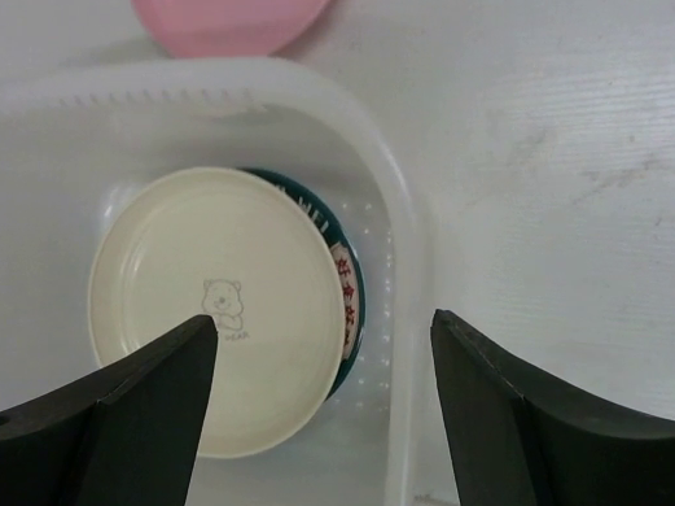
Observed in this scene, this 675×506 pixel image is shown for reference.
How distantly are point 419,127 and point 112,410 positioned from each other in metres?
0.308

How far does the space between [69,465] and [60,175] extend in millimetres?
373

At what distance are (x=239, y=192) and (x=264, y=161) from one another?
28 millimetres

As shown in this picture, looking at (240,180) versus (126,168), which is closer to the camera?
(240,180)

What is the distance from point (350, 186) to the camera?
0.366 meters

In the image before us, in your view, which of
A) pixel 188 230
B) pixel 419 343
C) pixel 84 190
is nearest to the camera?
pixel 419 343

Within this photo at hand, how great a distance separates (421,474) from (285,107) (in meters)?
0.271

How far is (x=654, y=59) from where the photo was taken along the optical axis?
301 millimetres

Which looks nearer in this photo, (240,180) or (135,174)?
(240,180)

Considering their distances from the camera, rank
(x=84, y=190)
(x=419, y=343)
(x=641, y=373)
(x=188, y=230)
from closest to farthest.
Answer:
(x=419, y=343) < (x=641, y=373) < (x=188, y=230) < (x=84, y=190)

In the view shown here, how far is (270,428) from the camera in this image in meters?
0.339

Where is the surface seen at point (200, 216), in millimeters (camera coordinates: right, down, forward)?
(-95, -25, 353)

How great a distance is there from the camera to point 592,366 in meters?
0.320

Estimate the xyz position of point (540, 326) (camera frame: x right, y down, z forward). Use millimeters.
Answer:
(132, 48, 330)

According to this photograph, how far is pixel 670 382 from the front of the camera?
30.4 centimetres

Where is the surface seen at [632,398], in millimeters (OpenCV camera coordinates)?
(183, 90, 312)

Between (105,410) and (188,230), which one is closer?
(105,410)

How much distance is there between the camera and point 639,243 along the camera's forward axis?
1.010 feet

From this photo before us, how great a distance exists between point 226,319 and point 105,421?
11.40 inches

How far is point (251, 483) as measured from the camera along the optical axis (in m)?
0.409

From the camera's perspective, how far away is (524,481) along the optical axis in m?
0.074

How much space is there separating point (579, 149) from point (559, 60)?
5.8 cm

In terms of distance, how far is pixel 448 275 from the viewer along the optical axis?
351mm
